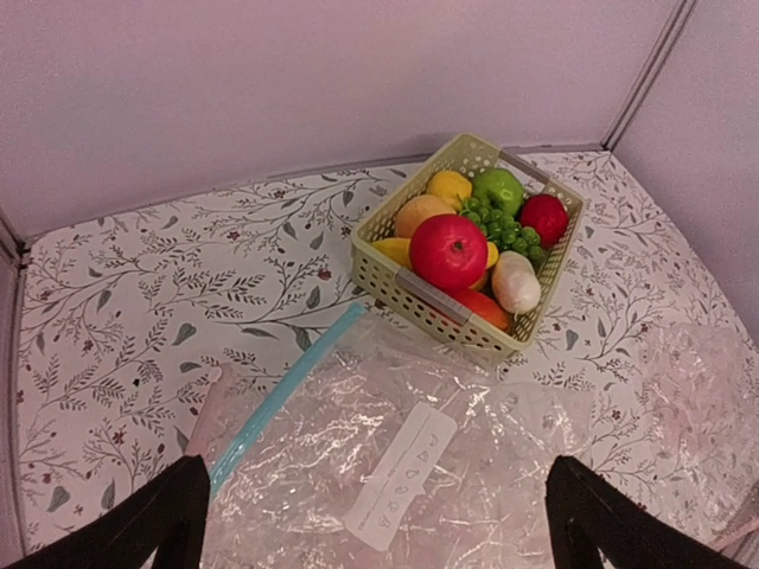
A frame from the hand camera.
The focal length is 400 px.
**Question:** Jaw opening for the food at 448,248, in centimeters?
**Answer:** 7.1

**Question:** Q: distance between the food at 448,248 and the basket at 467,154, in centimeters?
**Answer:** 27.4

